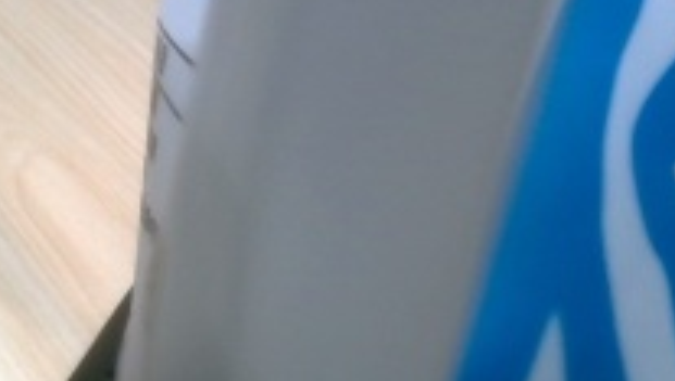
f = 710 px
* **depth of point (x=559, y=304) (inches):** 1.9
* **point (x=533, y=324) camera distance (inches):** 1.9
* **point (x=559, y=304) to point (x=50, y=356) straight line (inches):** 6.7
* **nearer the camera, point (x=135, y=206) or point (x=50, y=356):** point (x=50, y=356)
